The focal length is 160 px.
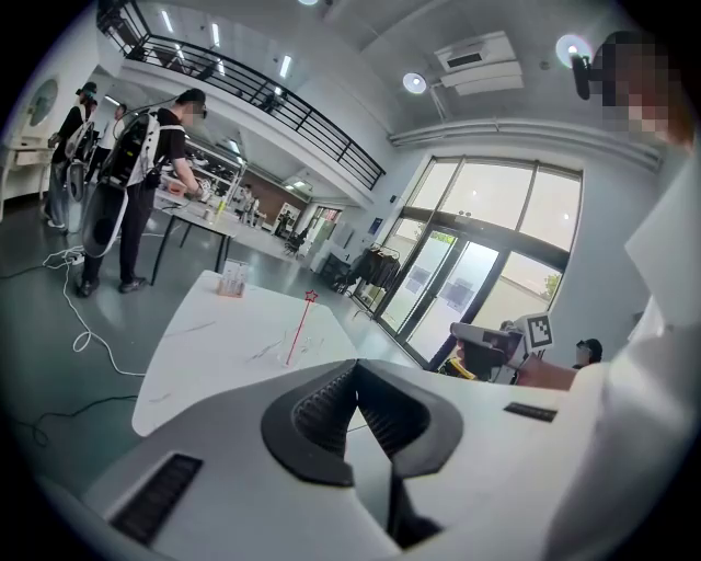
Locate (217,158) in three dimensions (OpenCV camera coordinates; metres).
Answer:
(-2.900, -2.624, 2.488)

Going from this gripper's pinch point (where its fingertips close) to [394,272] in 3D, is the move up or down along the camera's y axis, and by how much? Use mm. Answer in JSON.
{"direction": "up", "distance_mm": 213}

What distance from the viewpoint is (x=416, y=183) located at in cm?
379.8

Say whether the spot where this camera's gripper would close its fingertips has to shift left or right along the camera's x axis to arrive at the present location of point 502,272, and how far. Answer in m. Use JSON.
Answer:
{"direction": "right", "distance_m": 2.370}

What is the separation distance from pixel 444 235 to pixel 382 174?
2.863 m

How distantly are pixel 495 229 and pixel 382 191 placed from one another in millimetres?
3051

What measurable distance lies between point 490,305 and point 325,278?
3.742m

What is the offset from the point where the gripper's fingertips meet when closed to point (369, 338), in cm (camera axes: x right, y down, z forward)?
(29.2, 95.0, 265.5)

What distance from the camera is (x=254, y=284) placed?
2.306 metres

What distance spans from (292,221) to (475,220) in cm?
557.1

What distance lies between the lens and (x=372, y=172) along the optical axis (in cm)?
438.0

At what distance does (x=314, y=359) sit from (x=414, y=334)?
2.795m

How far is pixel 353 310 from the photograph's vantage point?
3.610m

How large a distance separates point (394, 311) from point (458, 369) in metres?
1.737

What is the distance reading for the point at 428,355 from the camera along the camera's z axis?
8.497ft

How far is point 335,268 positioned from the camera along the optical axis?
171.06 inches

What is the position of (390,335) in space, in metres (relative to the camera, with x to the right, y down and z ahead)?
(0.784, 1.150, 3.267)

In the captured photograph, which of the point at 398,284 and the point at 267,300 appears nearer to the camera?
the point at 267,300

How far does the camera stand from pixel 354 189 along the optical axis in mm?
4142

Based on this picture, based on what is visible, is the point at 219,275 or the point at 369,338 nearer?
the point at 219,275

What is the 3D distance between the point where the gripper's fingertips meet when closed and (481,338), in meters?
0.261

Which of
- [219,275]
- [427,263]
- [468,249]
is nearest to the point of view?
[219,275]

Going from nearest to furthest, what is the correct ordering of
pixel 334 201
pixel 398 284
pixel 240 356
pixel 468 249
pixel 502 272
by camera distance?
pixel 240 356 < pixel 502 272 < pixel 468 249 < pixel 398 284 < pixel 334 201

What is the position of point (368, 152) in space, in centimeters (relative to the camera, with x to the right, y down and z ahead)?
(46.5, -364.6, 405.5)

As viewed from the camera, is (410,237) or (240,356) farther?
(410,237)

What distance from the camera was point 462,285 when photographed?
99.30 inches

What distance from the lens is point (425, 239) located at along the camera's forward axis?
3.311 metres
